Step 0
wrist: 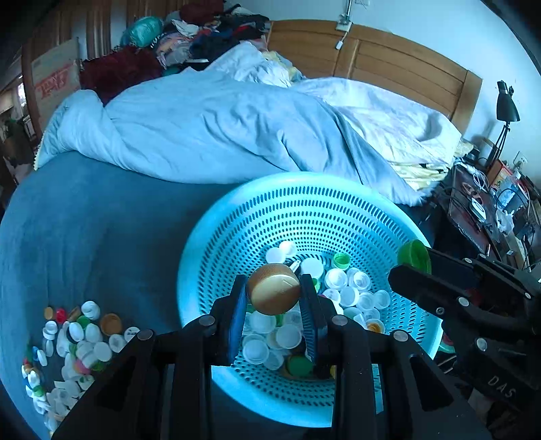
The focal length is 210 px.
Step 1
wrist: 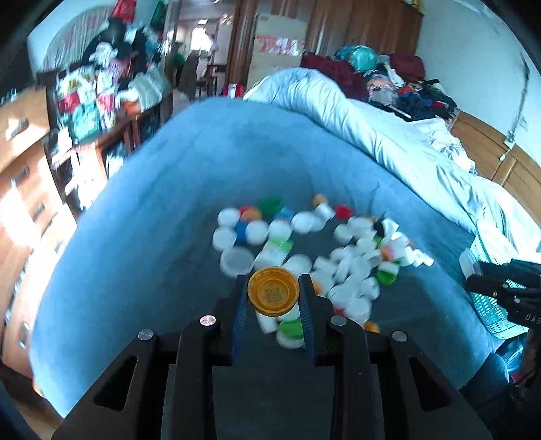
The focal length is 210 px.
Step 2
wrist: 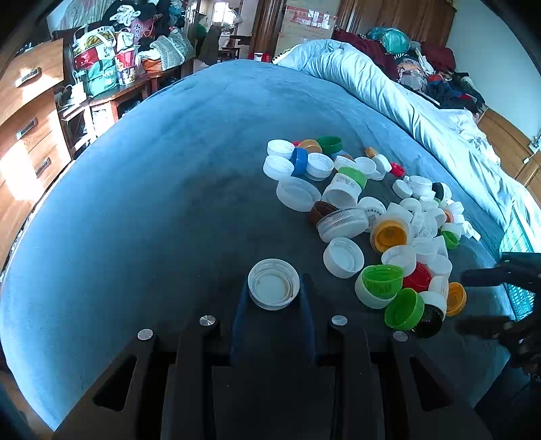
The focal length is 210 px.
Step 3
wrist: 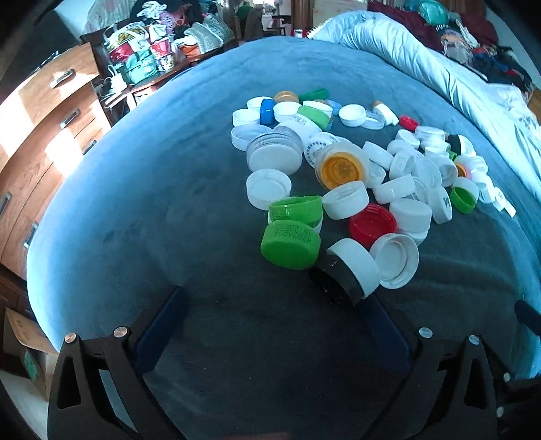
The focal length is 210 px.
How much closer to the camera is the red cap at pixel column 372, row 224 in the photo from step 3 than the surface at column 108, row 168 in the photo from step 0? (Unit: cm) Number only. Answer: 39.2
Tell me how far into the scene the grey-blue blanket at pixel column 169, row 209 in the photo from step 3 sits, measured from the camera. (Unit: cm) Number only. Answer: 14.3
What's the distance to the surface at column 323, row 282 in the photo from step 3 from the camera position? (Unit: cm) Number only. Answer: 10.2
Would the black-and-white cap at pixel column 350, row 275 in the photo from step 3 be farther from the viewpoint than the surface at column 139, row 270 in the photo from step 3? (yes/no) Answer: No
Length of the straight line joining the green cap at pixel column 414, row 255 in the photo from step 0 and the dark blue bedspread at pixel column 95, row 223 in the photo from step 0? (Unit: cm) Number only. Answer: 58.2
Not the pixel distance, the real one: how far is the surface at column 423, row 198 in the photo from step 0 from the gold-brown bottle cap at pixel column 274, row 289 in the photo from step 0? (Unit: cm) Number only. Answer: 55.1
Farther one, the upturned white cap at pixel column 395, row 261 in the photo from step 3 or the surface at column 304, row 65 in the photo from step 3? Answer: surface at column 304, row 65 in the photo from step 3
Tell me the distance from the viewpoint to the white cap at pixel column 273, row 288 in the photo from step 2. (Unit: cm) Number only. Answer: 11.4
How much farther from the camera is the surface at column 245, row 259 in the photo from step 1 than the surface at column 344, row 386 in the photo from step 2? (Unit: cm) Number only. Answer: 20.0
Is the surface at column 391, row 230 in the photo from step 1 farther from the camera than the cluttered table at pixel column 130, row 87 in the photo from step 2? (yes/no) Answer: No
